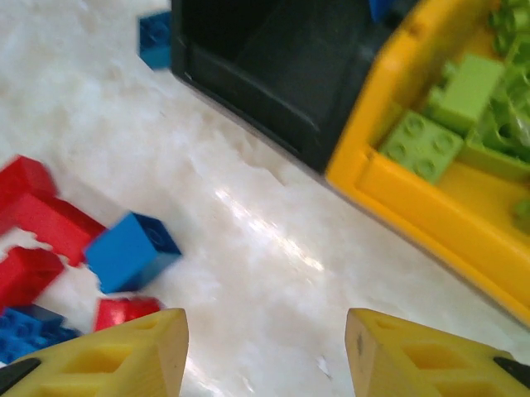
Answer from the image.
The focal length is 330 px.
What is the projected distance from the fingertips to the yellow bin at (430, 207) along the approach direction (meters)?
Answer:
About 0.057 m.
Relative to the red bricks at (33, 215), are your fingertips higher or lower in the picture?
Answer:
Lower.
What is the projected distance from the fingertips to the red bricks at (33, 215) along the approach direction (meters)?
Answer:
About 0.114 m.
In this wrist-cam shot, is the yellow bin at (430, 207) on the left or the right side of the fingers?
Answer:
Right.
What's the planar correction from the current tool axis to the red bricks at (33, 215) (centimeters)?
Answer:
Left 14.9 cm, down 2.5 cm.
